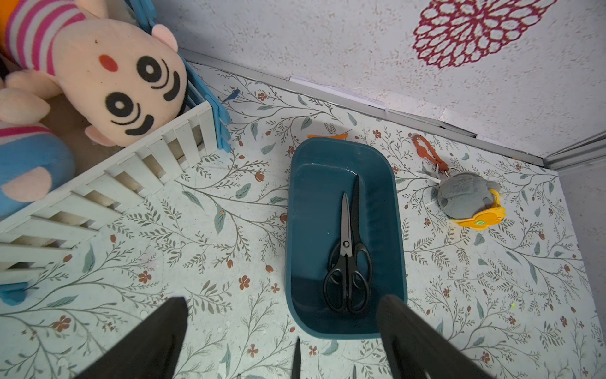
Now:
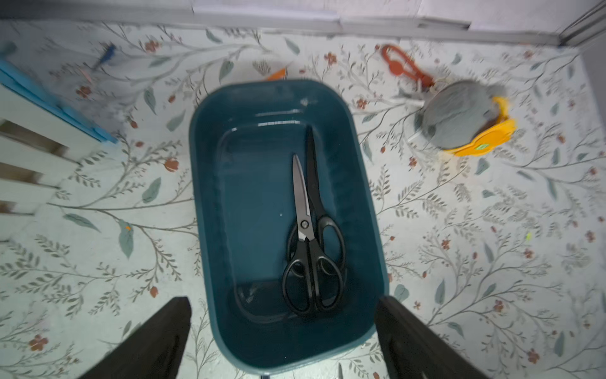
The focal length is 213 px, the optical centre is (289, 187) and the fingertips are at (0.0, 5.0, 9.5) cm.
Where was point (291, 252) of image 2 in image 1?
[332, 263]
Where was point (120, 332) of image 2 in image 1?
[200, 287]
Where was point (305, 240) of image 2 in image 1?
[345, 255]
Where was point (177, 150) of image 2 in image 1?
[265, 168]
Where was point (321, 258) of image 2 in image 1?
[355, 272]
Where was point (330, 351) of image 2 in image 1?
[354, 334]
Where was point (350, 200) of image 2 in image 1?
[380, 235]
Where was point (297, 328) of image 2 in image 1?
[328, 320]
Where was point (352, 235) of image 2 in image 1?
[379, 262]
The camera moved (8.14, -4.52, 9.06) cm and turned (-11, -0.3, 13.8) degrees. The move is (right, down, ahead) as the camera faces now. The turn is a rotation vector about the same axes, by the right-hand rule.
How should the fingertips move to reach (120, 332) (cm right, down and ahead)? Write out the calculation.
Match in image 1: (200, 287)
Lens distortion: small
Without the rotation = (200, 287) rotated by (11, 0.3, -13.8) degrees = (228, 257)
Disparity in x = 228 - 120 = 108 px
Pixels from centre = 228 - 289 = -61 px
Depth = (focal length * move right - pixels from centre * move ahead) / disparity = (213 * 8.14 - (-61) * 9.06) / 108 = (1733.82 - (-552.66)) / 108 = 2286.48 / 108 = 21.2 cm
Right of the camera: about -16.9 cm
Down from the camera: about 13.6 cm
Offset = (right, down, depth) - fingertips = (-16.9, 13.6, 21.2) - (0.0, 5.0, 9.5) = (-16.9, 8.6, 11.7) cm
If I closed now, would that point be between the fingertips? no
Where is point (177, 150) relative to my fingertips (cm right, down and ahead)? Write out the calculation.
Match in image 1: (265, 168)
Lens distortion: small
Without the rotation = (265, 168) rotated by (11, 0.3, -13.8) degrees = (256, 132)
Disparity in x = 256 - 177 = 79 px
Pixels from centre = 256 - 289 = -33 px
Depth = (focal length * move right - pixels from centre * move ahead) / disparity = (213 * 8.14 - (-33) * 9.06) / 79 = (1733.82 - (-298.98)) / 79 = 2032.8 / 79 = 25.7 cm
Right of the camera: about -13.5 cm
Down from the camera: about -4.2 cm
Offset = (right, down, depth) - fingertips = (-13.5, -4.2, 25.7) - (0.0, 5.0, 9.5) = (-13.5, -9.2, 16.2) cm
If I closed now, would that point be between the fingertips? no
